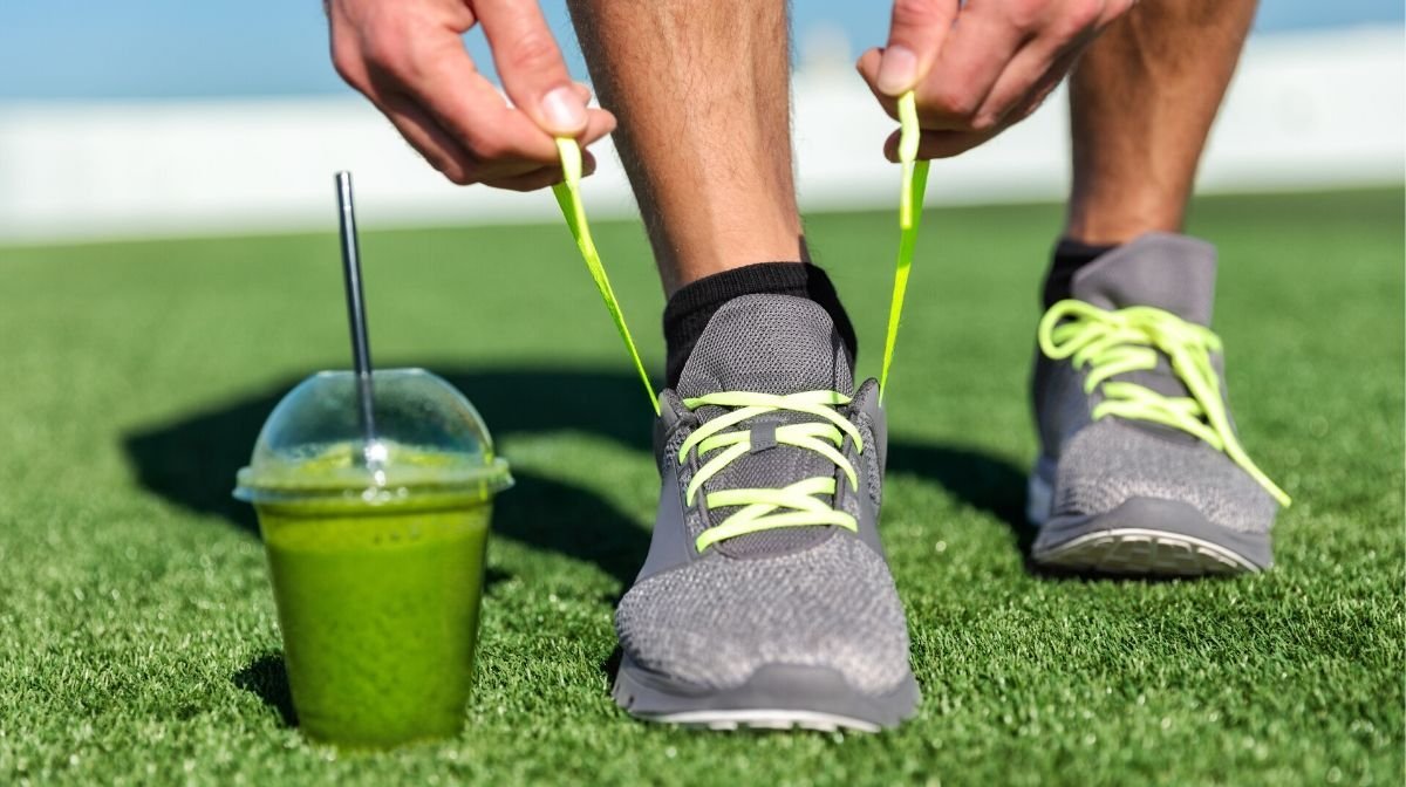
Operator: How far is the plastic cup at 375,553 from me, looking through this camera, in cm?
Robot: 70.9 cm
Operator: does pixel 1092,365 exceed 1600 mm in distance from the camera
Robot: nope
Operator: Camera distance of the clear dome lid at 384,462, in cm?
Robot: 71.1 cm
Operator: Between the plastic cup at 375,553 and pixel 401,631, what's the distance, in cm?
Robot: 3.2 cm
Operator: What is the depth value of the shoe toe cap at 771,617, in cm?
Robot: 77.1 cm
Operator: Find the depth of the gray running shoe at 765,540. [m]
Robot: 0.816 m
